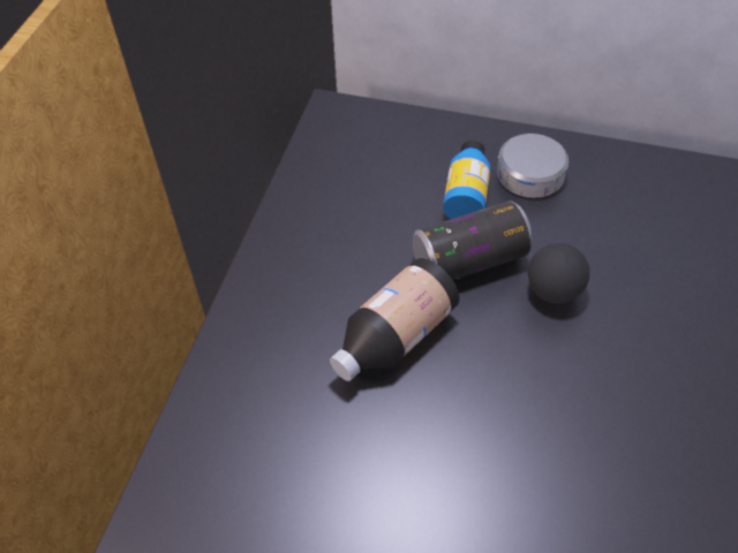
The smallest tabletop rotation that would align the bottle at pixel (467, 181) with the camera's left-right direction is 79°.
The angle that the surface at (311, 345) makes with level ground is 0°.
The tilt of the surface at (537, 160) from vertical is 90°.
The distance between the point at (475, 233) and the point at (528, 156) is 170 mm.
